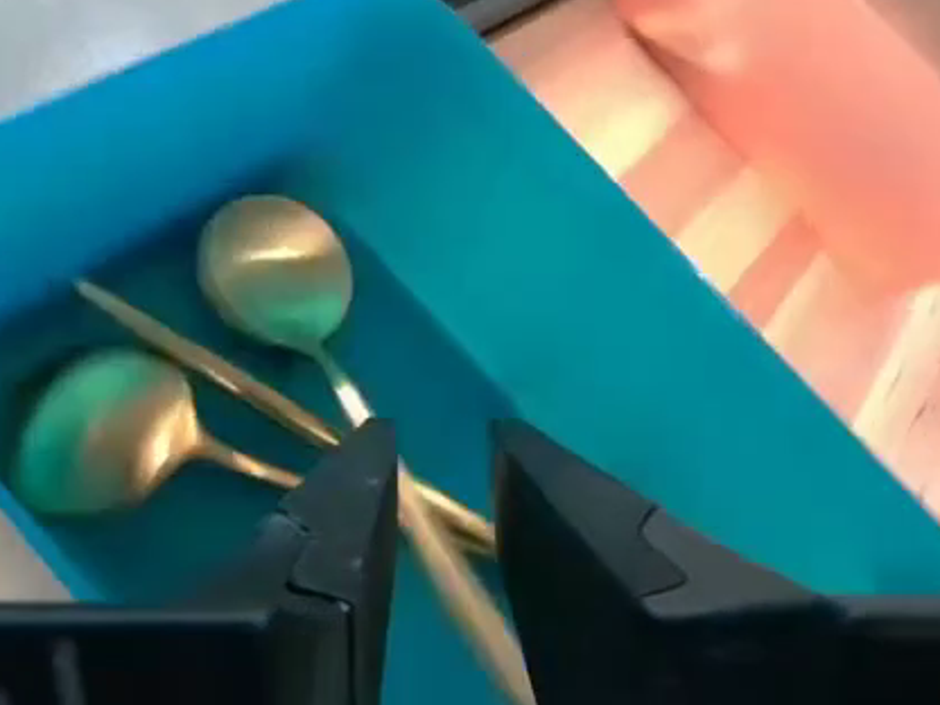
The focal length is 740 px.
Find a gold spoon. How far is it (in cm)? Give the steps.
Position in the image: (114, 432)
Endpoints: (140, 353), (156, 486)
Apparent size = √((156 − 140)² + (486 − 353)²) = 134 px
Actual size ≈ 2.7 cm
Depth = focal length × actual size / apparent size = 740 × 2.7 / 134 = 14.9 cm
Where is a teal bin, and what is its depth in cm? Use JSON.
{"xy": [541, 317], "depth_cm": 19.0}
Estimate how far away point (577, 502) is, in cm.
7.6
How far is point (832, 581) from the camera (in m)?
0.169
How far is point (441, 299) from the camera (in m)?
0.204
